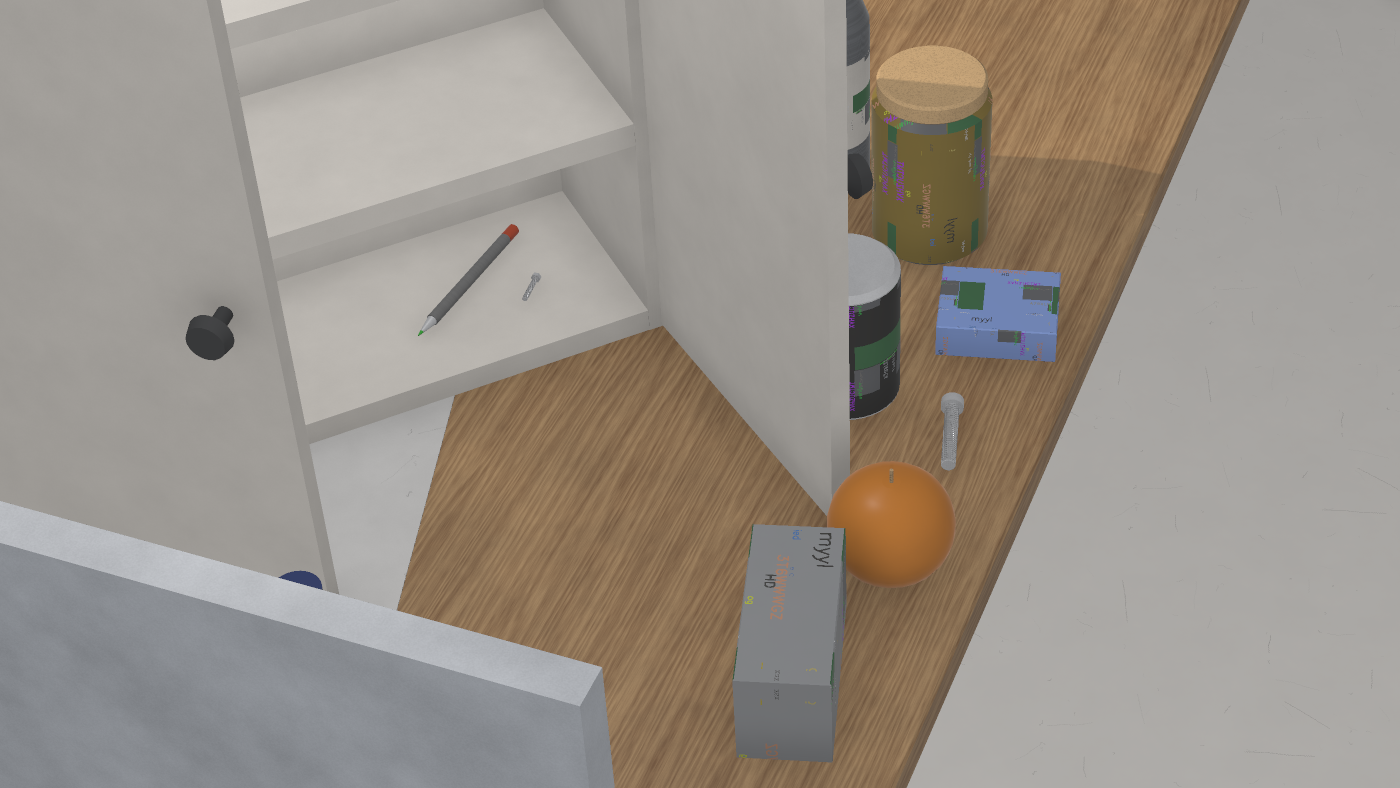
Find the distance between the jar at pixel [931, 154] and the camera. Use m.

1.82 m

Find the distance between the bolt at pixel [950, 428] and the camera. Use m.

1.74 m

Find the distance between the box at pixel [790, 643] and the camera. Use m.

1.53 m

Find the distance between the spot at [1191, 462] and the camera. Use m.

2.66 m

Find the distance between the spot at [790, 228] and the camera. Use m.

1.58 m

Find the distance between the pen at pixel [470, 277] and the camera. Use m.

1.86 m

